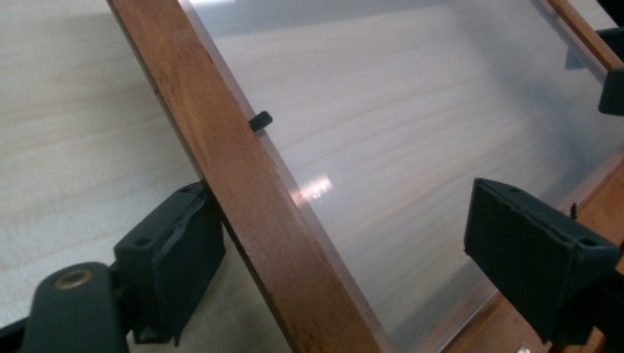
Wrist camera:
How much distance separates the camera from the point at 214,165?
82 mm
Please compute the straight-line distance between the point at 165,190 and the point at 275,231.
60 mm
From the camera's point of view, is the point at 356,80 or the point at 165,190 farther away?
the point at 356,80
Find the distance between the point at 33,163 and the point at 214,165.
72 mm
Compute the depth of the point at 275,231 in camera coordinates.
80 mm
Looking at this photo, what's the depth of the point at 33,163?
105 mm
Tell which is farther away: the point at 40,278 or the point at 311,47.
the point at 311,47
